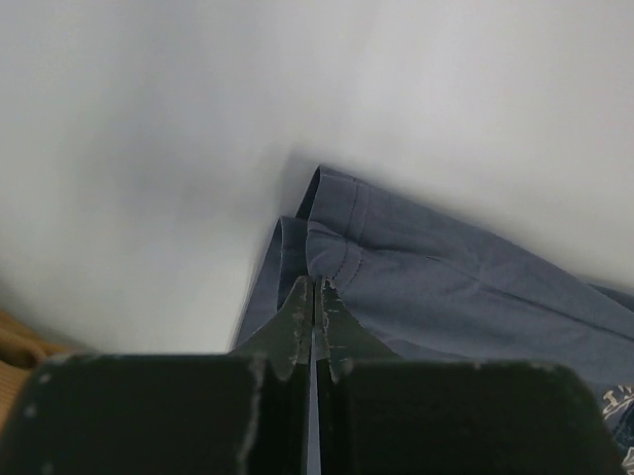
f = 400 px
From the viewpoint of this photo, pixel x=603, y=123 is 0.231 m away.
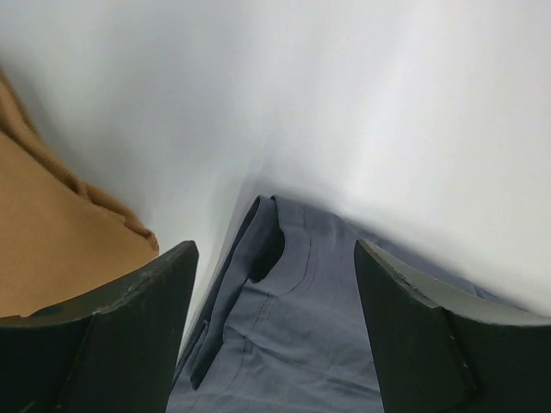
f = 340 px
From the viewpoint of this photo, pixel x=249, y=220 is 0.207 m away.
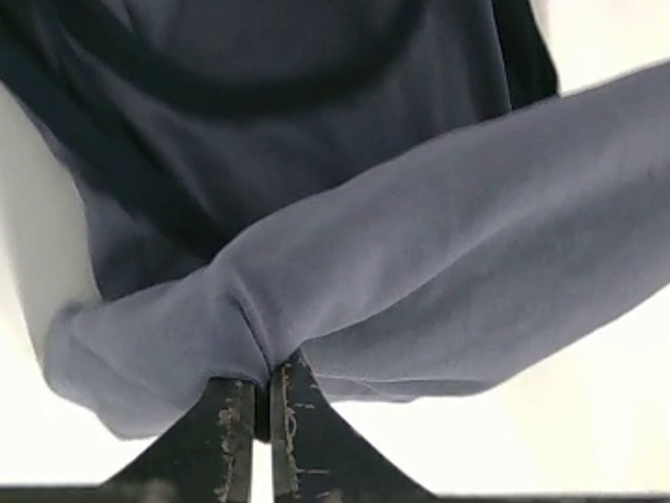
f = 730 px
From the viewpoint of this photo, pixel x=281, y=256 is 0.152 m away.
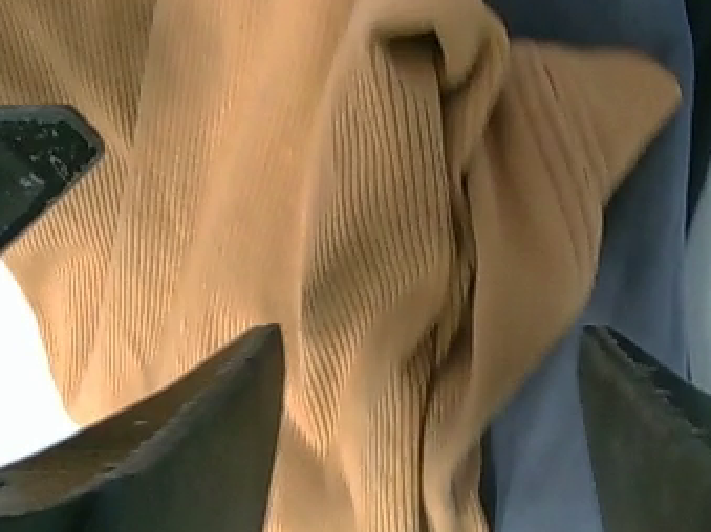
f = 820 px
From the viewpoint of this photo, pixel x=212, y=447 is 0.106 m away.
